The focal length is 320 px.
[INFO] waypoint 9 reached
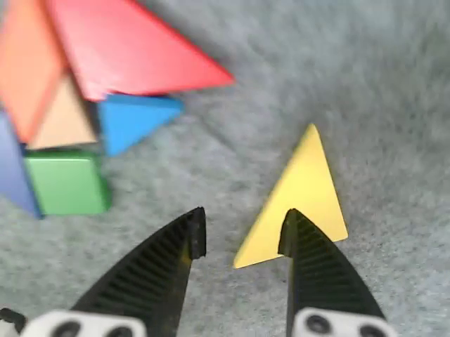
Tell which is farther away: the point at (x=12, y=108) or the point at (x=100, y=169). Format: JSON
{"answer": "point at (x=100, y=169)"}
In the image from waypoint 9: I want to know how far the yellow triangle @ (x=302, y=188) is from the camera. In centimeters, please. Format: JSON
{"answer_cm": 17.2}
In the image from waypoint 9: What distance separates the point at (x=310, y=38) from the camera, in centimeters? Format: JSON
{"answer_cm": 13.9}
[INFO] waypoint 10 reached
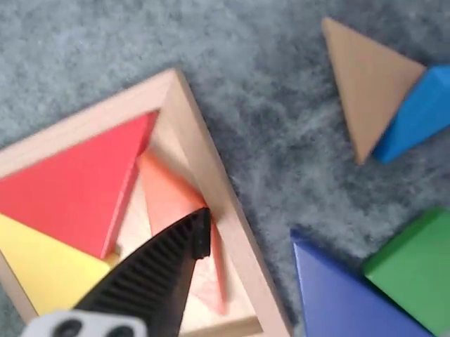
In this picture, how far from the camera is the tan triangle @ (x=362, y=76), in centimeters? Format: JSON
{"answer_cm": 10.1}
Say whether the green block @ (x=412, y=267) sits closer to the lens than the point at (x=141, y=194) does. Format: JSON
{"answer": true}
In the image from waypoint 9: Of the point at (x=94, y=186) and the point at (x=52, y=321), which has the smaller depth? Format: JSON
{"answer": "point at (x=52, y=321)"}
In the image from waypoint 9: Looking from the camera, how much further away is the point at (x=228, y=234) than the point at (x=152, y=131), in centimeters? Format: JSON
{"answer_cm": 3.2}
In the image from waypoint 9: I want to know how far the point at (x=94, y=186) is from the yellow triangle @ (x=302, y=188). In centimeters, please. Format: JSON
{"answer_cm": 11.2}
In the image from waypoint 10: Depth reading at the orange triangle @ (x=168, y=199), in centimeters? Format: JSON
{"answer_cm": 12.5}
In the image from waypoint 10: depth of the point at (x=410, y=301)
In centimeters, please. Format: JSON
{"answer_cm": 11.8}
